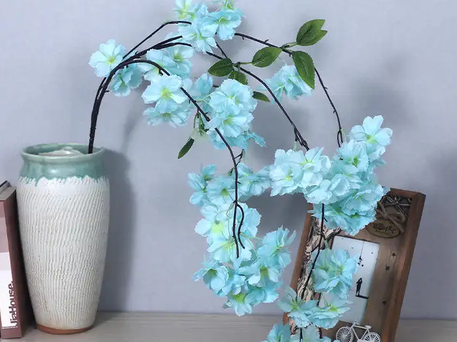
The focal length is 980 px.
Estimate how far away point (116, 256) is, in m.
1.620
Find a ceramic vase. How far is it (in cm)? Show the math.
Pixel: (63, 233)
Edges: (61, 143), (66, 332)
Apparent span = √((66 − 61)² + (332 − 143)²) = 189 px
Physical span ≈ 28.7 cm
Depth = focal length × physical span / apparent span = 980 × 28.7 / 189 = 148.8 cm
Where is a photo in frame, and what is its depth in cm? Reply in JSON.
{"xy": [370, 274], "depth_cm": 148.5}
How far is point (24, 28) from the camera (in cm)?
155.9
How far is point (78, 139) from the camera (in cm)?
159.1
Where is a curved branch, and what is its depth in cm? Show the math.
Pixel: (220, 135)
Edges: (148, 59), (243, 247)
Apparent span = √((243 − 148)² + (247 − 59)²) = 211 px
Physical span ≈ 27.2 cm
Depth = focal length × physical span / apparent span = 980 × 27.2 / 211 = 126.3 cm
